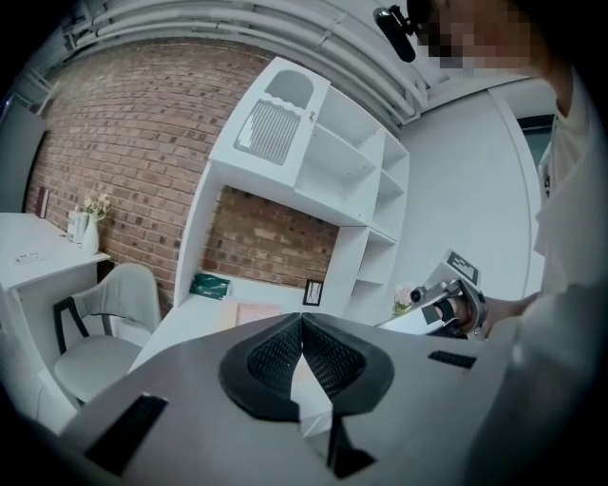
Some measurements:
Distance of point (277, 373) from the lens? 7.3 centimetres
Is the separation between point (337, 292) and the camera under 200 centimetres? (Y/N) Y
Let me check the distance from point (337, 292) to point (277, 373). 71.7 centimetres
